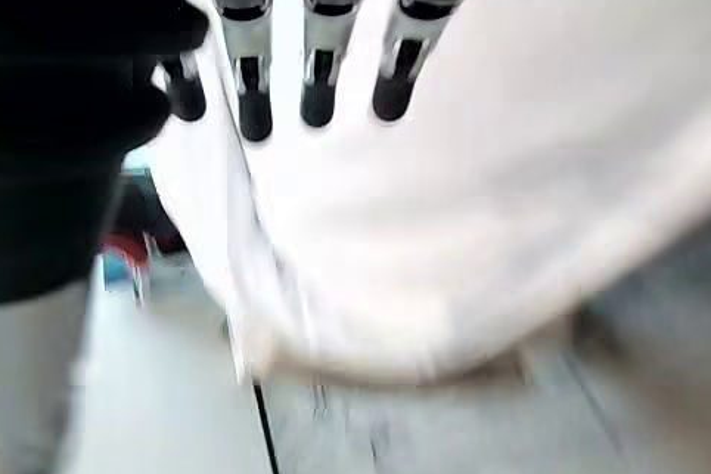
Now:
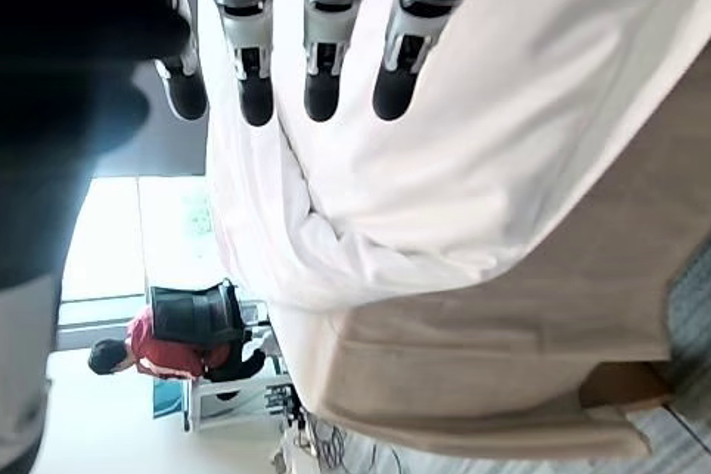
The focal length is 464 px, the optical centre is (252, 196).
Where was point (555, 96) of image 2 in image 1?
[533, 229]
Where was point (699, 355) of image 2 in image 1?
[602, 312]
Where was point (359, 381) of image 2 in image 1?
[297, 364]
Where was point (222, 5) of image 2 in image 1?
on the gripper
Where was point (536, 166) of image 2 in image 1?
[498, 285]
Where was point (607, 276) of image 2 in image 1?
hidden
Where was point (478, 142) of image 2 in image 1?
[442, 256]
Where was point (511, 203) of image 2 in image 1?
[465, 317]
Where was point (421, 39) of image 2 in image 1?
on the gripper
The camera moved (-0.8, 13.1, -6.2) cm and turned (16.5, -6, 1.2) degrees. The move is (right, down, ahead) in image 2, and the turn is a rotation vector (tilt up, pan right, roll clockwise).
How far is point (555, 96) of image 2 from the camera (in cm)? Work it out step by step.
Match in image 1: (533, 229)
Lens distortion: small
Without the rotation = (533, 229) rotated by (-16.5, 6, -1.2) degrees = (629, 371)
Disparity in y = 371 − 96 = 275 px
Pixels from centre = 371 − 196 = 175 px
Depth = (focal length × move down − pixels from centre × move ahead) ÷ disparity = (464 × 13.1 − 175 × (-6.2)) ÷ 275 = (6078.4 − (-1085)) ÷ 275 = 7163.4 ÷ 275 = 26.0 cm
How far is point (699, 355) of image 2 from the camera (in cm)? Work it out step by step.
Match in image 1: (602, 312)
Lens distortion: small
Without the rotation = (602, 312) rotated by (-16.5, 6, -1.2) degrees = (745, 481)
Disparity in y = 481 − 355 = 126 px
Pixels from centre = 481 − 196 = 285 px
Depth = (focal length × move down − pixels from centre × move ahead) ÷ disparity = (464 × 13.1 − 285 × (-6.2)) ÷ 126 = (6078.4 − (-1767)) ÷ 126 = 7845.4 ÷ 126 = 62.3 cm
